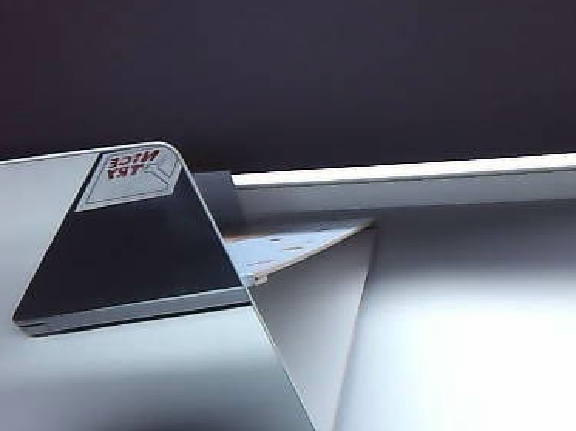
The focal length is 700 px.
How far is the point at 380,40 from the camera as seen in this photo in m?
0.46

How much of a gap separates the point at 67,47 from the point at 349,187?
9.24 inches

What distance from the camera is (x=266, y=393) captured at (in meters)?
0.34

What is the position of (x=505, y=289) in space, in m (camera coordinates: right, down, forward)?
(0.145, 0.049, 0.456)

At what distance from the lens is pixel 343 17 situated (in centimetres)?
45.8

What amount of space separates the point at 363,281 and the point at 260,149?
0.449ft

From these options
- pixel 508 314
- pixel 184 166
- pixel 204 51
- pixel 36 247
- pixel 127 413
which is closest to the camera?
pixel 184 166

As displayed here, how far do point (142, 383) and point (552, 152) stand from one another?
0.33 metres

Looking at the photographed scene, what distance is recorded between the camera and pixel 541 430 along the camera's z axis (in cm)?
37.3

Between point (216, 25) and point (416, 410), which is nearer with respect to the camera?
point (416, 410)

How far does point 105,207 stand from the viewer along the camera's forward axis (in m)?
0.27

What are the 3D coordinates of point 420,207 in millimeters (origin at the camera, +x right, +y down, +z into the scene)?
(104, -6, 544)

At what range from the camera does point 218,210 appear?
0.57 meters

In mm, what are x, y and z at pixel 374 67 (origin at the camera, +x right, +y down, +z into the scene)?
(58, -99, 477)

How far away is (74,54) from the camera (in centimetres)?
53.9

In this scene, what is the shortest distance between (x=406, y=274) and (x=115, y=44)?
26.2cm

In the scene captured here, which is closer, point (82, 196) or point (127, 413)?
point (82, 196)

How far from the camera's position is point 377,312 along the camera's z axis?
1.560ft

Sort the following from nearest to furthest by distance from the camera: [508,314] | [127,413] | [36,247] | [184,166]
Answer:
[184,166] < [36,247] < [127,413] < [508,314]

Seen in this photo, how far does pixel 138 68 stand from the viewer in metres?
0.53

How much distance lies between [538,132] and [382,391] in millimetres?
213

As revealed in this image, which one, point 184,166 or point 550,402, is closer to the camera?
point 184,166

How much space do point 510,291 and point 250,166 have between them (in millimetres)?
230
